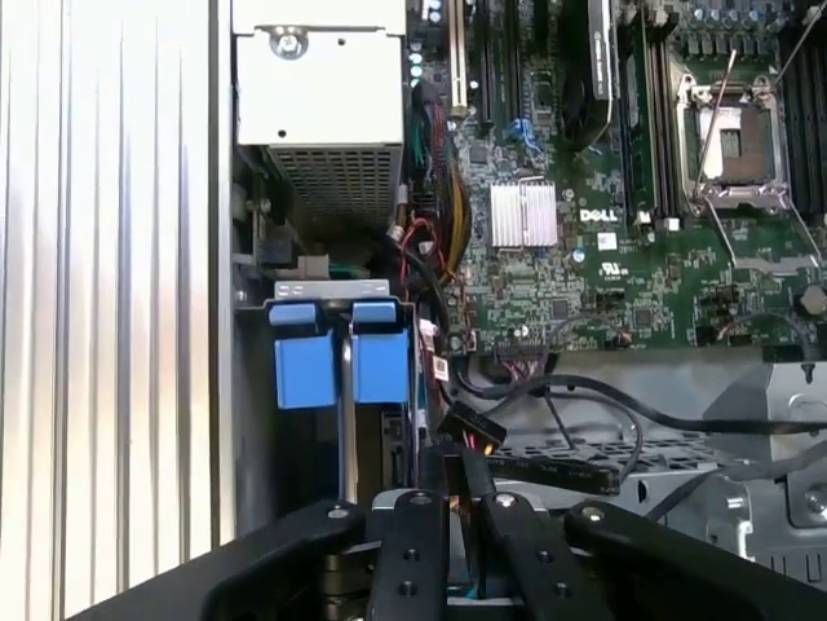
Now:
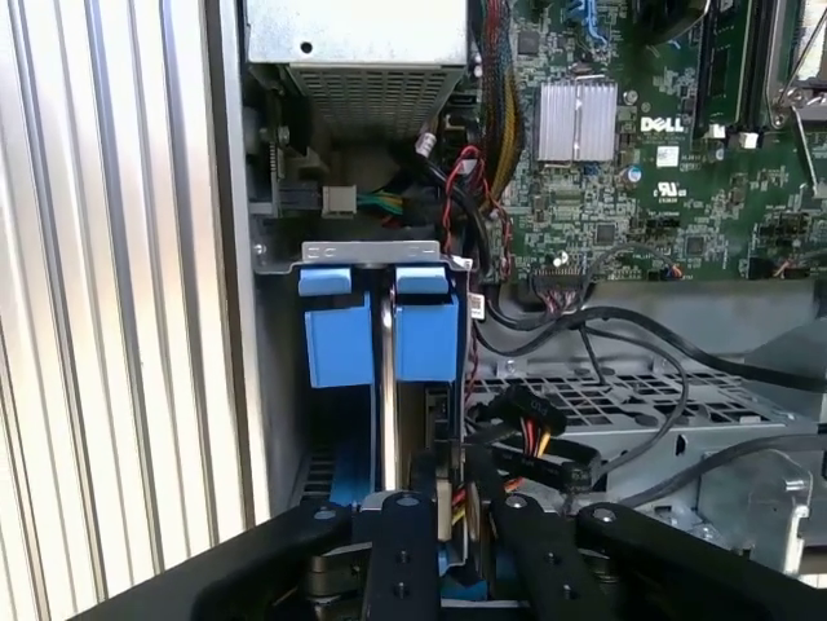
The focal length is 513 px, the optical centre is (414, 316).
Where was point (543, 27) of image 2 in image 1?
[489, 143]
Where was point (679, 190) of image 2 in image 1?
[621, 269]
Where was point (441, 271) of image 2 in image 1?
[391, 304]
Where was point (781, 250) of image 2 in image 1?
[722, 319]
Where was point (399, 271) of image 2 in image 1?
[356, 304]
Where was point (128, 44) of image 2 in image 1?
[150, 165]
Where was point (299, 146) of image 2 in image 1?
[278, 219]
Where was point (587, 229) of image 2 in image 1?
[543, 305]
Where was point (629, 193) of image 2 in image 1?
[578, 273]
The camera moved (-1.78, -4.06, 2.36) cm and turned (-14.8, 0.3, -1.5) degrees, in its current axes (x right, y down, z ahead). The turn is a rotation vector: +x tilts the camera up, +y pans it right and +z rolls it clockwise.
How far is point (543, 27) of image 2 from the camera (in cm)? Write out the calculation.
In image 1: (489, 143)
Lens distortion: small
With the camera's turn undone = (489, 143) rotated by (14.8, -0.3, 1.5) degrees = (503, -20)
Shift in y = -20 - 27 = -47 px
Pixels from centre = -20 - 316 = -336 px
Depth = (focal length * move down - pixels from centre * move ahead) / shift = (513 * (-4.06) - (-336) * 2.36) / (-47) = (-2082.78 - (-792.96)) / (-47) = -1289.82 / (-47) = 27.4 cm
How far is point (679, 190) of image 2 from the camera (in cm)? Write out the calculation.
In image 1: (621, 269)
Lens distortion: small
With the camera's turn undone = (621, 269) rotated by (14.8, -0.3, 1.5) degrees = (633, 135)
Shift in y = 135 - 190 = -55 px
Pixels from centre = 135 - 316 = -181 px
Depth = (focal length * move down - pixels from centre * move ahead) / shift = (513 * (-4.06) - (-181) * 2.36) / (-55) = (-2082.78 - (-427.16)) / (-55) = -1655.62 / (-55) = 30.1 cm
